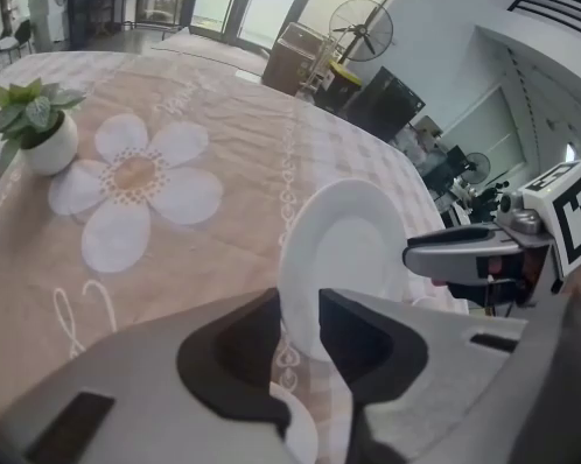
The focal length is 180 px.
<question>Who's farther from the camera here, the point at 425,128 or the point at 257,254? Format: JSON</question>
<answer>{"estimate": "point at 425,128"}</answer>
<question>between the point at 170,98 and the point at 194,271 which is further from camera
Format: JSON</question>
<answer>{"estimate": "point at 170,98"}</answer>
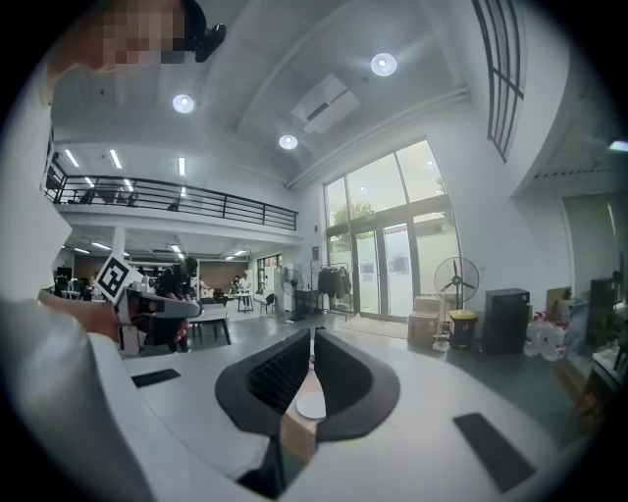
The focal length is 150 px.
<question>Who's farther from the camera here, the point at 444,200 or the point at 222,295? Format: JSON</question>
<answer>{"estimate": "point at 222,295"}</answer>
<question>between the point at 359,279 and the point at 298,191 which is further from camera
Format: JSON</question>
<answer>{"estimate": "point at 298,191"}</answer>
